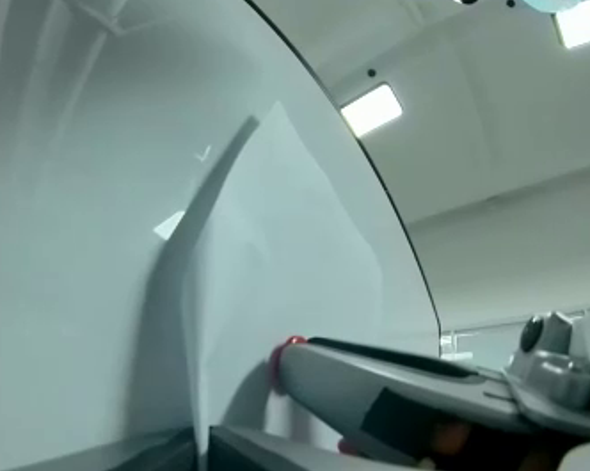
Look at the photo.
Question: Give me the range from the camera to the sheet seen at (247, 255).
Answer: 14.1 cm

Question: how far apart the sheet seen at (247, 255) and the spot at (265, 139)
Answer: 9.8 cm

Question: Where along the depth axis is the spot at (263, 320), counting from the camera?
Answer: 13.7 cm

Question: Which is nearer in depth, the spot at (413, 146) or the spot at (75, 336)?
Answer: the spot at (75, 336)

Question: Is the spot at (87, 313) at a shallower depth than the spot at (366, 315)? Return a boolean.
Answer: true

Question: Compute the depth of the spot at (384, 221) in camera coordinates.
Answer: 44.4 cm

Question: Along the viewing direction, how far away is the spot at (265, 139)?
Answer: 19.8 cm

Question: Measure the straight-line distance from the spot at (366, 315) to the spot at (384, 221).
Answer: 22.9 cm

